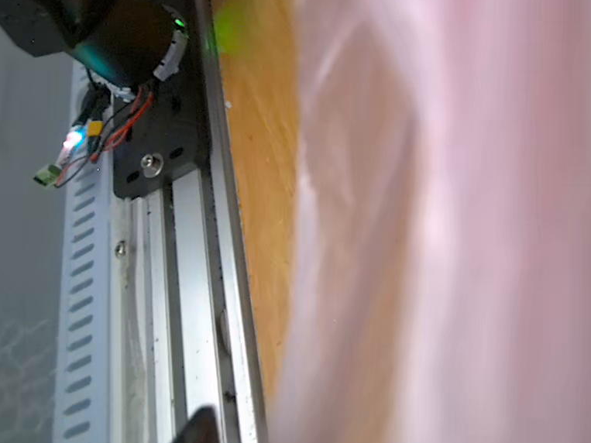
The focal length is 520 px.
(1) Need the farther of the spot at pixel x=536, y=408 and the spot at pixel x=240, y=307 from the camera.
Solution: spot at pixel x=240, y=307
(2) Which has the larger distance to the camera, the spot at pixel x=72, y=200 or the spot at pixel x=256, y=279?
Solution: spot at pixel x=72, y=200
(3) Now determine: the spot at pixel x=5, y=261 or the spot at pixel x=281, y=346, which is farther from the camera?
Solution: spot at pixel x=5, y=261
